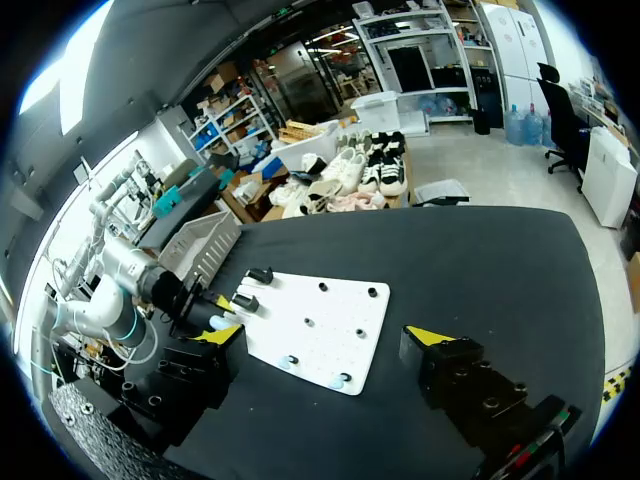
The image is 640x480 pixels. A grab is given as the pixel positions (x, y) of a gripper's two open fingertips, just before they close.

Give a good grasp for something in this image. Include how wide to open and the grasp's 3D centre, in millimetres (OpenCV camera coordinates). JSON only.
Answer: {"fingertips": [[249, 316], [257, 295]], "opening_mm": 43, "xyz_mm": [-126, 98, 351]}

